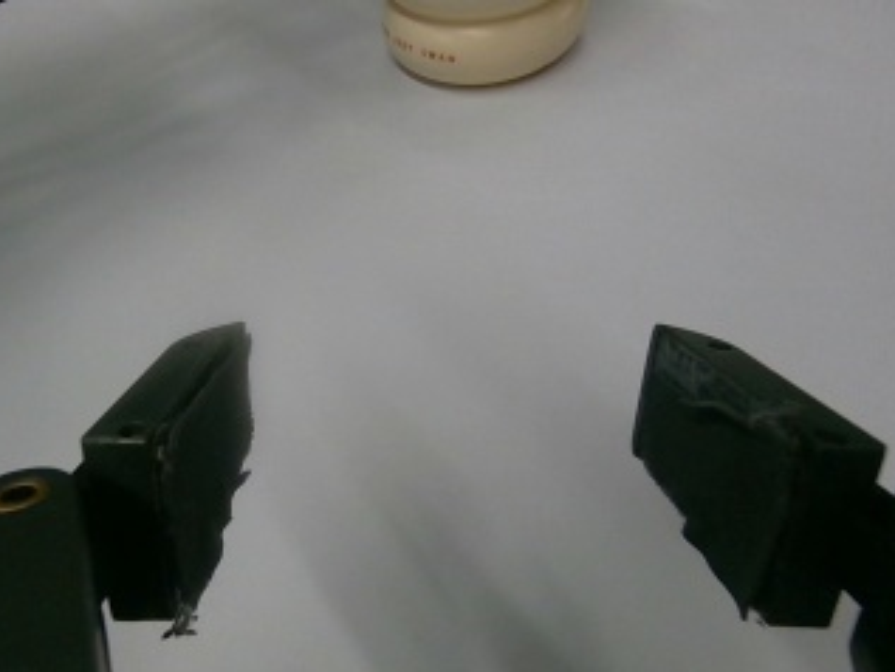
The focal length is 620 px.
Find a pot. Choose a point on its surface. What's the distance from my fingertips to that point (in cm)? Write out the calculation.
Where the fingertips would meet: at (431, 374), depth ≈ 11.2 cm
Pot: at (484, 35), depth ≈ 27.6 cm
Ahead = object depth − fingertip depth = 27.6 − 11.2 = 16.4 cm
Right of the fingertips ≈ 3.7 cm
Down from the fingertips ≈ -14.3 cm
Total distance = √(ahead² + right² + down²) = √(16.4² + 3.7² + (-14.3)²) = 22.1 cm
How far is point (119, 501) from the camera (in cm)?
6.9
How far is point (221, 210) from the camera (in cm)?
27.7
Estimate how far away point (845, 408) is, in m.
0.179
